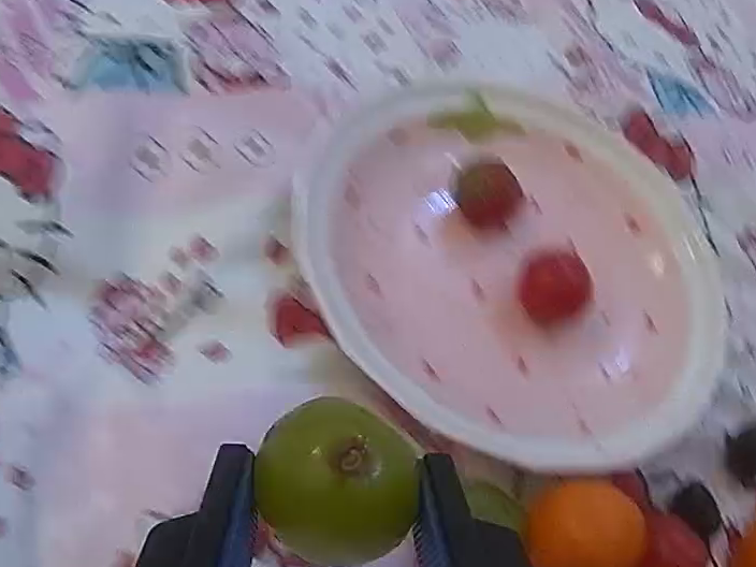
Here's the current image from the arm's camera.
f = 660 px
- To help someone find the red round fruit at pixel (556, 288), should I tell them to look right of the green fruit at pixel (336, 477) in the image?
(A) no (B) yes
- B
- Which side edge of the image does the green fruit at pixel (336, 477) manage to be nearer to than the red round fruit at pixel (556, 288), left or right?
(A) left (B) right
- A
- Cutting away the image from the bottom up, is the green fruit at pixel (336, 477) gone before the red round fruit at pixel (556, 288)?
(A) yes (B) no
- A
- With only a small cloth at hand, which would be easier to cover completely, the red round fruit at pixel (556, 288) or the pink plate at pixel (420, 293)?
(A) the red round fruit (B) the pink plate
- A
- Suppose you skip the red round fruit at pixel (556, 288) except when it is farther from the camera than the green fruit at pixel (336, 477). Do you skip the red round fruit at pixel (556, 288)?
(A) no (B) yes
- A
- A gripper starting at the camera moves straight at a fixed speed. Which of the green fruit at pixel (336, 477) or the red round fruit at pixel (556, 288) takes more time to reach?
(A) the red round fruit (B) the green fruit
- A
